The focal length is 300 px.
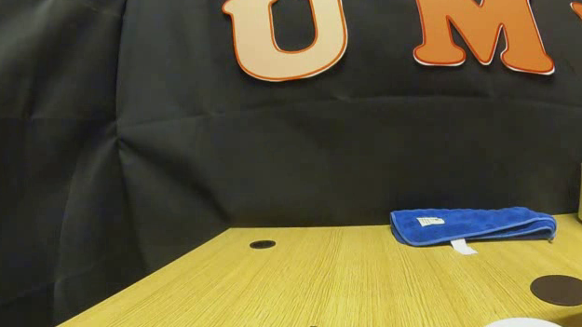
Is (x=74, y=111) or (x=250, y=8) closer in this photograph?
(x=74, y=111)

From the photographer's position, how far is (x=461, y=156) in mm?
589

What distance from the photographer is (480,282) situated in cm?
32.1

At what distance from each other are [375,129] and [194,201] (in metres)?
0.485

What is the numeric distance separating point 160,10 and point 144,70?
0.208m

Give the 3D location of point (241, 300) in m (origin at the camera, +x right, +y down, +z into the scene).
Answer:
(-0.065, 0.201, 0.345)

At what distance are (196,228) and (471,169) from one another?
0.699 m

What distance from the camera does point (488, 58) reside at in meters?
0.522

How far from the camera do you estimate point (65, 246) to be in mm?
477

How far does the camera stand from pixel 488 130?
560 millimetres

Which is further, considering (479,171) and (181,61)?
(181,61)

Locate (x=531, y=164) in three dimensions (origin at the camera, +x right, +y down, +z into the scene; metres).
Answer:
(0.551, -0.023, 0.522)

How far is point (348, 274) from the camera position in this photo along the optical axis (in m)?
0.420

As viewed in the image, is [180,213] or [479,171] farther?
[180,213]

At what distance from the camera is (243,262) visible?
496 mm

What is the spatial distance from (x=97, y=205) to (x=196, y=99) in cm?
37.5

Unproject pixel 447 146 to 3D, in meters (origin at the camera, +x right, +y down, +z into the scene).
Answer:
(0.344, -0.052, 0.595)

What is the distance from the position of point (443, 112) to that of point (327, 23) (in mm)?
342

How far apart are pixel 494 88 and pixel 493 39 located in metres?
0.133

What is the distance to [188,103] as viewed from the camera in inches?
27.44

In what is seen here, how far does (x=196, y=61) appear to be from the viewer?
68.5cm
